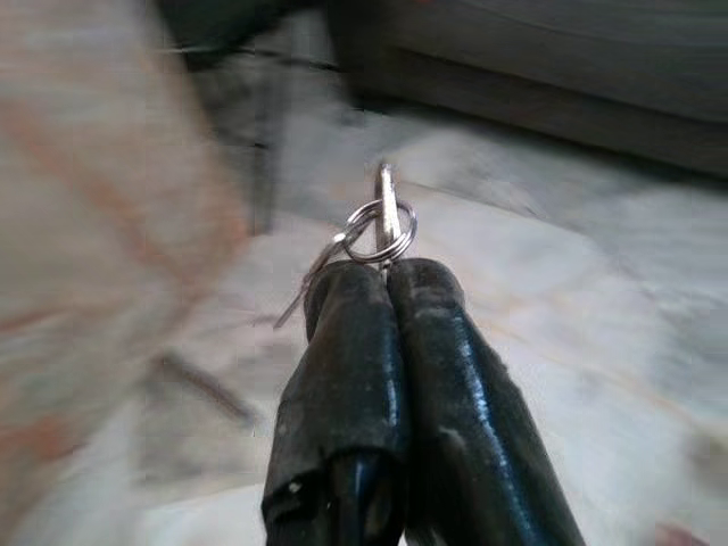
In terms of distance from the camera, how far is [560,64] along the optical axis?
33.85 inches

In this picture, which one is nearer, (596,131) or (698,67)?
(698,67)

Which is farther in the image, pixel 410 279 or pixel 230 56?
pixel 230 56

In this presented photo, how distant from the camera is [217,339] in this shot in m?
0.867

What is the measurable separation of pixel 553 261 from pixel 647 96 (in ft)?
1.147

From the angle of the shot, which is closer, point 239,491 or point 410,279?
point 410,279

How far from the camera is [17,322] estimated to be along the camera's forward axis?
422 millimetres

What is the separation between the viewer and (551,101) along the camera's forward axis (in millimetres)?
931

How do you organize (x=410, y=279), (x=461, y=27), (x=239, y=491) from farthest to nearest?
(x=461, y=27) → (x=239, y=491) → (x=410, y=279)

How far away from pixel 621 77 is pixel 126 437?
44.15 inches

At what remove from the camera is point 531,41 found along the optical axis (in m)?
0.849

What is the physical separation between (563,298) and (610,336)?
0.331ft

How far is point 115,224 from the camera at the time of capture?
47.7 cm

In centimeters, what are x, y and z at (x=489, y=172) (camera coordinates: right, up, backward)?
(30.4, 22.3, -104.5)

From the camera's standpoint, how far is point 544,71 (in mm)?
879

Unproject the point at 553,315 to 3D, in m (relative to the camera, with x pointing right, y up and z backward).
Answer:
(0.359, -0.085, -0.831)

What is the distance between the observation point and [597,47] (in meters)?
0.822

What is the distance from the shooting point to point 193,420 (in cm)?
81.3

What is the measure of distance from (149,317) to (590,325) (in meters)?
0.725

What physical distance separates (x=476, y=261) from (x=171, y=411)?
63.9 cm

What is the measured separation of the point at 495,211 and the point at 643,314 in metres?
0.342

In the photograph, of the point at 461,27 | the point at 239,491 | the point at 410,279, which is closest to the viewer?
the point at 410,279

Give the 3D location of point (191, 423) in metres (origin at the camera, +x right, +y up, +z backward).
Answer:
(-0.295, -0.275, -0.812)
